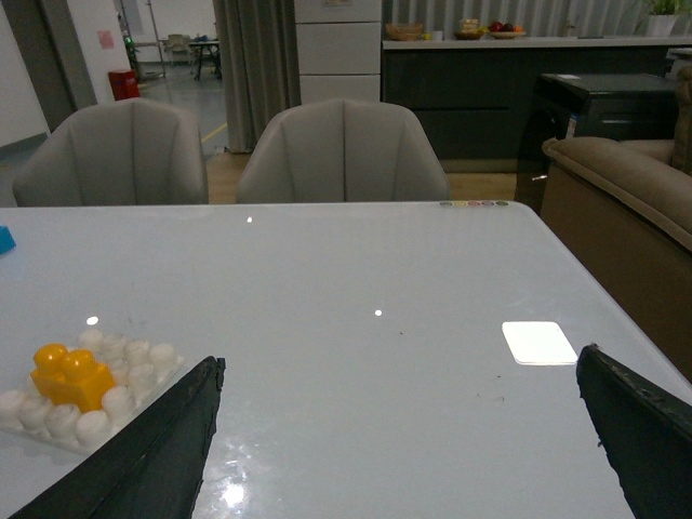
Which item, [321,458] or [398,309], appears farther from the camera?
[398,309]

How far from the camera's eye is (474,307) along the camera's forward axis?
0.58 m

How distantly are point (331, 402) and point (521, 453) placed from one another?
7.16 inches

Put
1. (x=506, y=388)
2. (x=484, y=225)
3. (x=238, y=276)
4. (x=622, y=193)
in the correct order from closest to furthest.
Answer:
1. (x=506, y=388)
2. (x=238, y=276)
3. (x=484, y=225)
4. (x=622, y=193)

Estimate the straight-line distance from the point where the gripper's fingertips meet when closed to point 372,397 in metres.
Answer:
0.36

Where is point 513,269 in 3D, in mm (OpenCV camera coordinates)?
(256, 8, 661)

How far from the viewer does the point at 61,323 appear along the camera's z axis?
553 mm

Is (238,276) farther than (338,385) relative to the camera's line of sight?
Yes

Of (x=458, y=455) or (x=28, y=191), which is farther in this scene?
(x=28, y=191)

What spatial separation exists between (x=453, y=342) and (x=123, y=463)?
47.9 centimetres

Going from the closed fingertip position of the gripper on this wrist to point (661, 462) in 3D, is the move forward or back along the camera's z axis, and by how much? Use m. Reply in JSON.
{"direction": "back", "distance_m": 0.025}

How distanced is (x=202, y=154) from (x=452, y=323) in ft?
2.34

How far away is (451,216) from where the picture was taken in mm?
840

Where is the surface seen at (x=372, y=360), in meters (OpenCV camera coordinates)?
(0.030, 0.109, 0.489)

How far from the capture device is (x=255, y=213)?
87.4cm

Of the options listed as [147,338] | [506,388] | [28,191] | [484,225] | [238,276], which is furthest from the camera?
[28,191]

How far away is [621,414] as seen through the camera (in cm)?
8.4

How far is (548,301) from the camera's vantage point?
58.7 cm

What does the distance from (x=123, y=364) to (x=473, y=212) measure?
0.67 metres

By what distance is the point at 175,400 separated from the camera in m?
0.08

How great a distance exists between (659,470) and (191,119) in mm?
1062

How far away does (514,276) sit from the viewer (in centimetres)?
64.5

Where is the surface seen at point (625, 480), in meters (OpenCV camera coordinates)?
(0.056, 0.043, 0.085)

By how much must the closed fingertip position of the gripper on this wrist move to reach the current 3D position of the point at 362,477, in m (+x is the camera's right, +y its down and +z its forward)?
(0.006, 0.158, 0.262)

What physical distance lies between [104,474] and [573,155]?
5.374 ft

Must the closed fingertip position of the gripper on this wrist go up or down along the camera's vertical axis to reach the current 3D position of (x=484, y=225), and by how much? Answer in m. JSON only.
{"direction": "up", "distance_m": 0.096}

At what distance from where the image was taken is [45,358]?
0.38 meters
